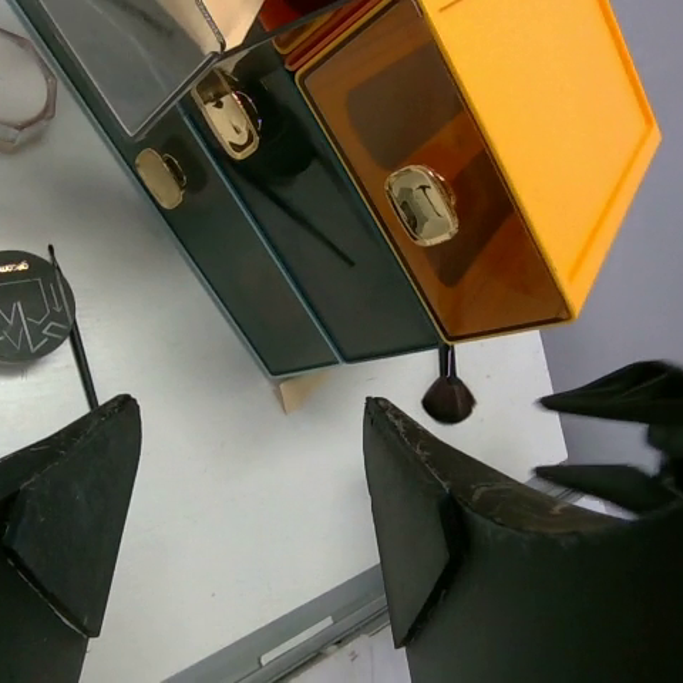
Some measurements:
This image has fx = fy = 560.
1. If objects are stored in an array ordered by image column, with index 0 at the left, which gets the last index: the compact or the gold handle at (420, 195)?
the gold handle
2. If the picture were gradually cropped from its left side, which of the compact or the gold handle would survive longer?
the gold handle
